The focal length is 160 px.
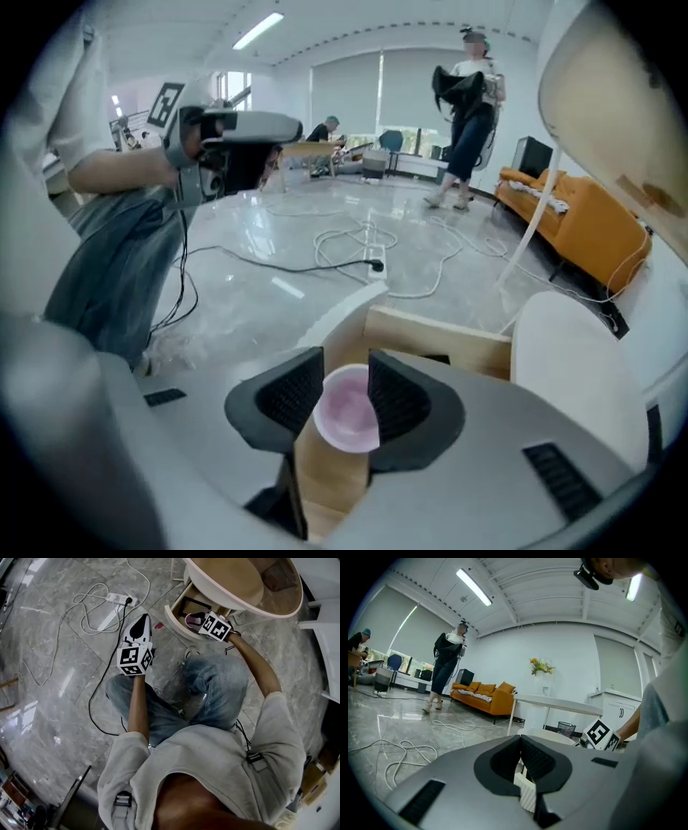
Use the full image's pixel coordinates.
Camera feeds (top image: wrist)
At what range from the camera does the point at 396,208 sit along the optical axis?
43.57 inches

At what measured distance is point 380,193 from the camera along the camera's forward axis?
142.3cm

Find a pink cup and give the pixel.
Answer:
(345, 411)

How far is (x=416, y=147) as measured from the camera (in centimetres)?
255.6

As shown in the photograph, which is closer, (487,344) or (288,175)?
(487,344)

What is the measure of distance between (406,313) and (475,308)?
1.245 feet

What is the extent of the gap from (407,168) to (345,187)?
1936mm

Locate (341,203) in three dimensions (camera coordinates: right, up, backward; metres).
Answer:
(-0.036, 0.475, -1.118)

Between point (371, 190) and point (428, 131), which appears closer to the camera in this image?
point (371, 190)

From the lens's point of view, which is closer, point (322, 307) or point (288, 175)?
point (322, 307)

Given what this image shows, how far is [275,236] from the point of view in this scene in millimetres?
719

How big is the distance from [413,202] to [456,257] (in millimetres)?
823

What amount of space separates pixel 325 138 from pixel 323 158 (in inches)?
12.81

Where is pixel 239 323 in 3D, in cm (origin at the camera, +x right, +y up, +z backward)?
(-26.8, -13.5, -35.8)

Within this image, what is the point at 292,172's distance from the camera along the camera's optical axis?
9.511 ft

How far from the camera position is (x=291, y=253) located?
1.986 feet

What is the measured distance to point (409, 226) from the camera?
0.843m

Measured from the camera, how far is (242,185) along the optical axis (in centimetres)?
17.6
